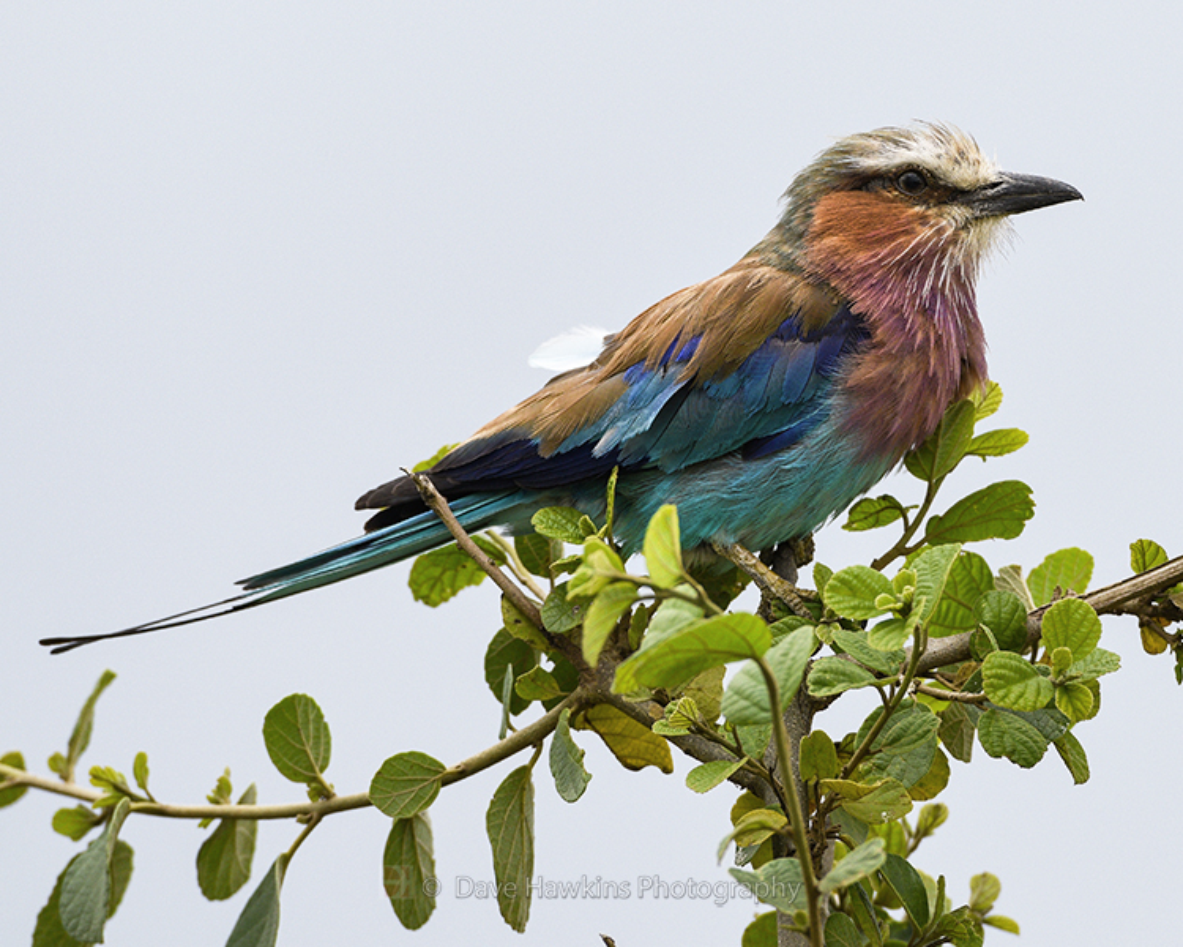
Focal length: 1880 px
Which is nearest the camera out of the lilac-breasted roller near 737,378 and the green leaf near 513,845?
The green leaf
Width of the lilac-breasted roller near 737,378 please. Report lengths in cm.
8.2 centimeters
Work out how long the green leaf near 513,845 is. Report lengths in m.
0.041 meters
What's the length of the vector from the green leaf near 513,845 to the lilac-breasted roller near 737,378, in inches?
6.5 inches
